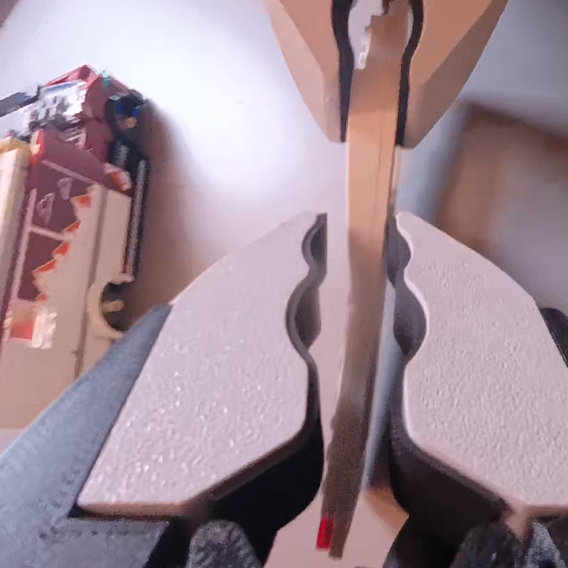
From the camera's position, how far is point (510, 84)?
184 millimetres

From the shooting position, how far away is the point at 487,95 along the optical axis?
189 millimetres

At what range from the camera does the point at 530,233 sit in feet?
0.553

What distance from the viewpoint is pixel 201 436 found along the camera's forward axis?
0.246 feet

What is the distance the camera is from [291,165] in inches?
9.40

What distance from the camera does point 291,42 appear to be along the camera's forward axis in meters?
0.133

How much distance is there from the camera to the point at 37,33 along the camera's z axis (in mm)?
412

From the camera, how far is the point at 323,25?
0.410ft
